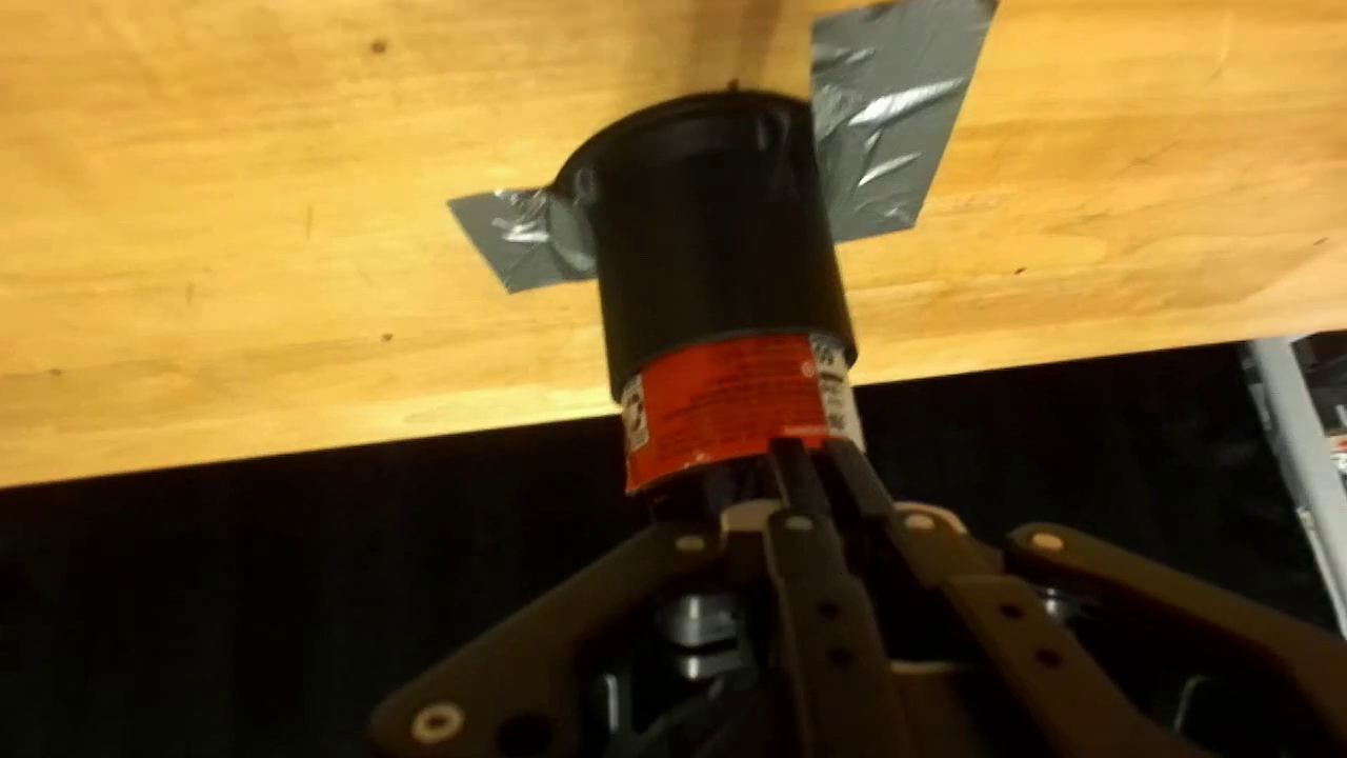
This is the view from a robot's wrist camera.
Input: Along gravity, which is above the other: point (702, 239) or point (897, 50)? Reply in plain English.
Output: The one that's higher is point (702, 239).
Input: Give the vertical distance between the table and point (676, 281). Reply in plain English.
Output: Relative to the table, the height of point (676, 281) is 52 mm.
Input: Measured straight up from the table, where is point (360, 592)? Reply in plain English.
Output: Relative to the table, the height of point (360, 592) is 67 mm.
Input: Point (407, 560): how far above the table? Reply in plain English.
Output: Point (407, 560) is 47 mm above the table.
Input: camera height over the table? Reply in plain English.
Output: The lens's height over the table is 148 mm.
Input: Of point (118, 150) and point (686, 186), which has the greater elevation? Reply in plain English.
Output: The one that's higher is point (686, 186).
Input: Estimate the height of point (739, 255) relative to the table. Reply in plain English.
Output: Relative to the table, the height of point (739, 255) is 48 mm.
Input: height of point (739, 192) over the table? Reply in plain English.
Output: Measured up from the table, point (739, 192) is at 26 mm.
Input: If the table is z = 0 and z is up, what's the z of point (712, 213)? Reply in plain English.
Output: Relative to the table, the height of point (712, 213) is 33 mm.
